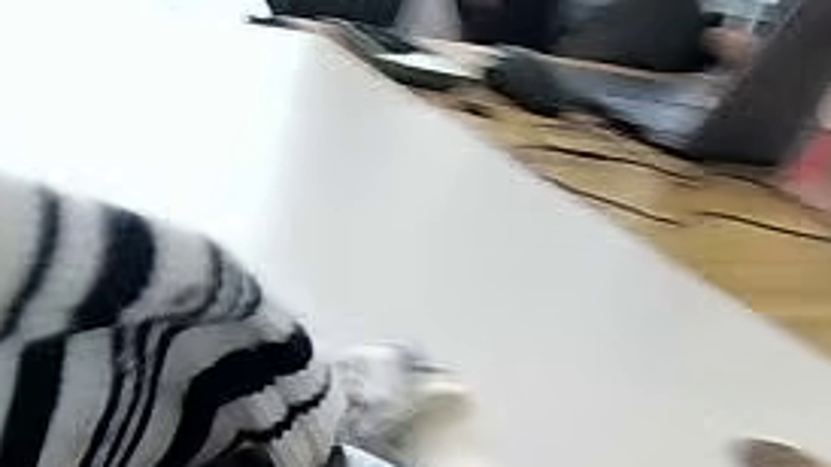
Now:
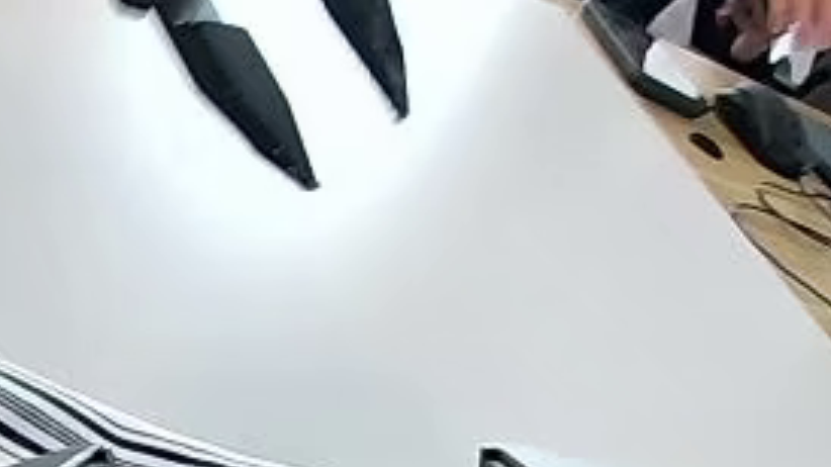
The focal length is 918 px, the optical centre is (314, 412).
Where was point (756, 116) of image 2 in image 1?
[513, 75]
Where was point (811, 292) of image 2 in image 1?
[605, 202]
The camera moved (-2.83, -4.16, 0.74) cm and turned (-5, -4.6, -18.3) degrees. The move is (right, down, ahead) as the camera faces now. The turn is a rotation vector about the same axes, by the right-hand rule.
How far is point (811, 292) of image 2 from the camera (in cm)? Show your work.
Match in image 1: (605, 202)
Lens distortion: small
With the camera's turn undone = (605, 202) rotated by (5, 4.6, 18.3) degrees = (762, 230)
Disparity in y = 230 - 292 = -62 px
Pixels from centre = 230 - 412 = -182 px
Depth = (focal length * move down - pixels from centre * move ahead) / disparity = (918 * (-4.16) - (-182) * 0.74) / (-62) = (-3818.88 - (-134.68)) / (-62) = -3684.2 / (-62) = 59.4 cm
